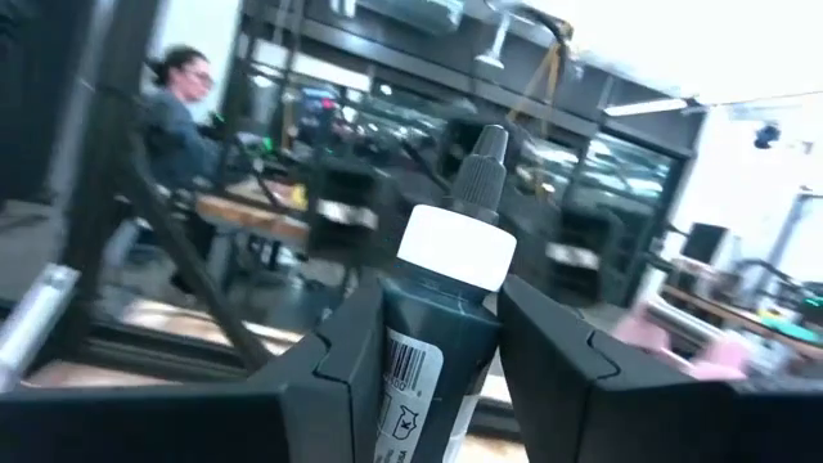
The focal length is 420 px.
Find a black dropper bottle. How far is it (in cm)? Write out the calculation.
Pixel: (455, 252)
Opposite edges: (384, 284), (481, 302)
Size in the image = √((481 - 384)² + (302 - 284)²) = 99 px
True size ≈ 2.2 cm
Depth = focal length · true size / size in the image = 420 · 2.2 / 99 = 9.3 cm
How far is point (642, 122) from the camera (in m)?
4.743
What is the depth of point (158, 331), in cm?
52.0
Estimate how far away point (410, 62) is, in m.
3.845
